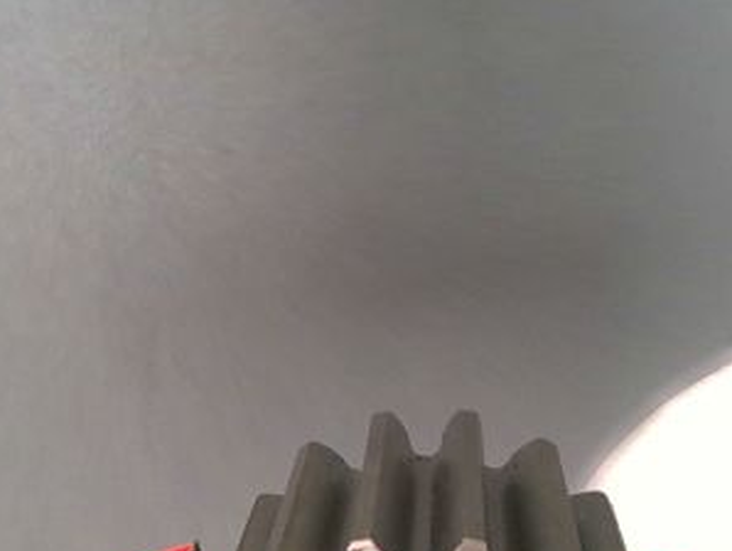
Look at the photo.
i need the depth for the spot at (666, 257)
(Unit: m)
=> Approx. 0.200 m.
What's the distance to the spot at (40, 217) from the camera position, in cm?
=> Approx. 19.4 cm.
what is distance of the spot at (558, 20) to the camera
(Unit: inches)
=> Approx. 7.3 in.
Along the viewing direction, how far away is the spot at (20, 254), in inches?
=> Approx. 7.8 in.
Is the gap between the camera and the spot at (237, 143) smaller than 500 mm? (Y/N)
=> Y.
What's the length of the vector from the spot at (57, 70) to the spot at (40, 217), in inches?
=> Approx. 1.2 in.
